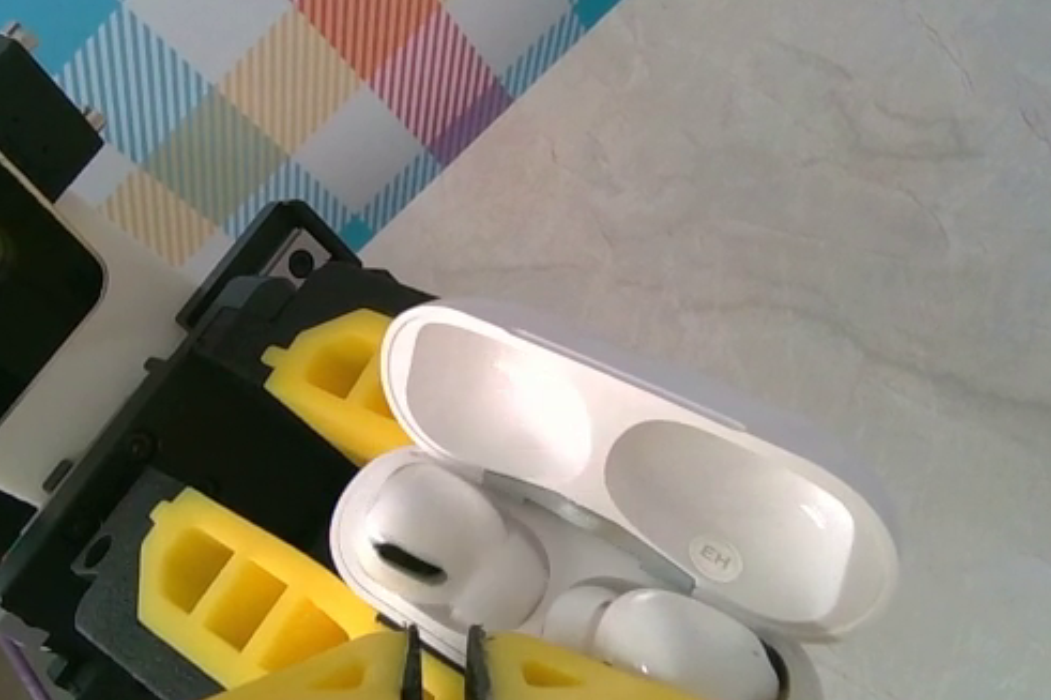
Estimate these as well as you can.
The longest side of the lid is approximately 5.7 cm.
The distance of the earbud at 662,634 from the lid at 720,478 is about 1.7 cm.
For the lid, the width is 1.8 cm.
